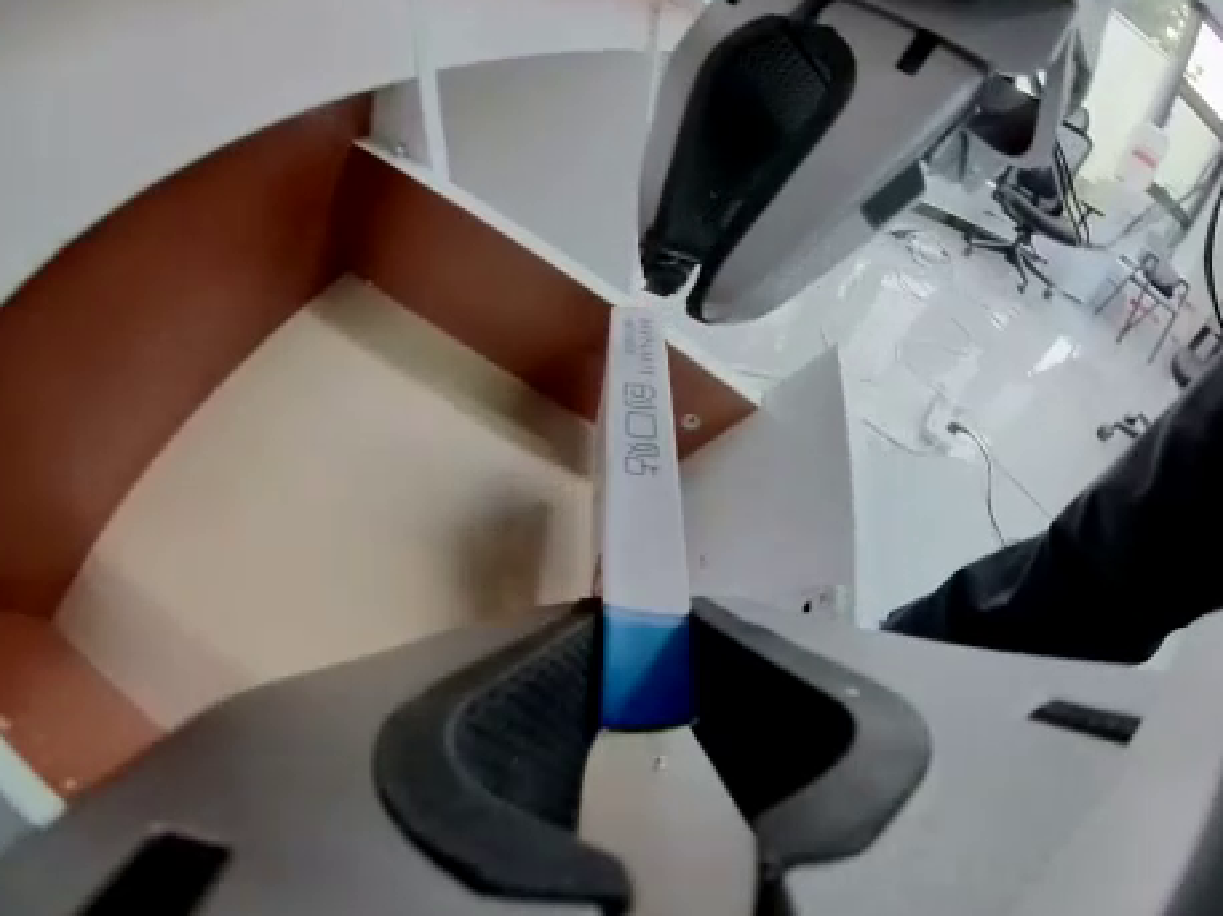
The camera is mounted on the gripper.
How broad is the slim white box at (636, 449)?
1.9 cm
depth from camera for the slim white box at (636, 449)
10.8 cm
